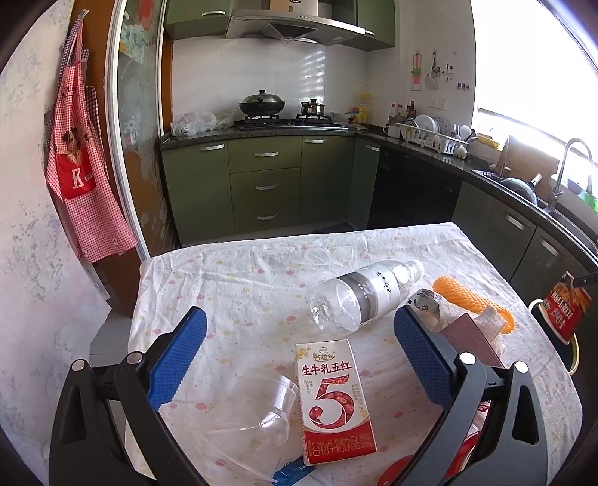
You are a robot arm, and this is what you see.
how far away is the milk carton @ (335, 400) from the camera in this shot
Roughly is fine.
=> 15 centimetres
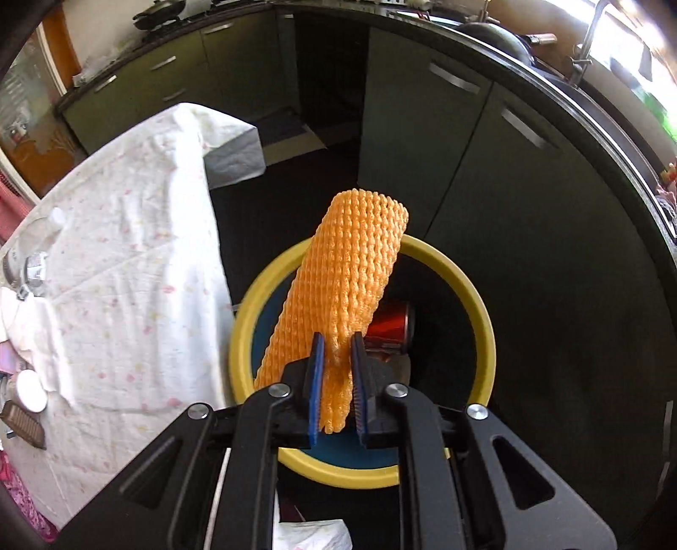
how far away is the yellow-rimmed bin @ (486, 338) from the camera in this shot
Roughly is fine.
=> 20 centimetres
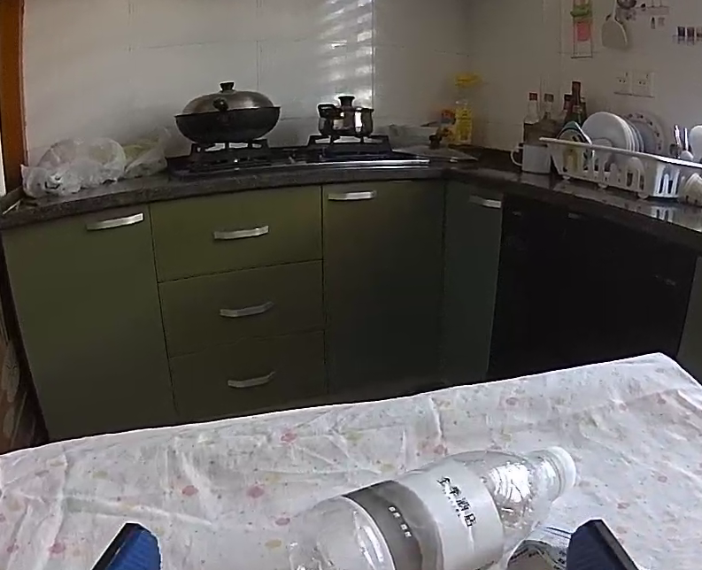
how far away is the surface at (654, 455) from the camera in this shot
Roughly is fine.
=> 35 centimetres
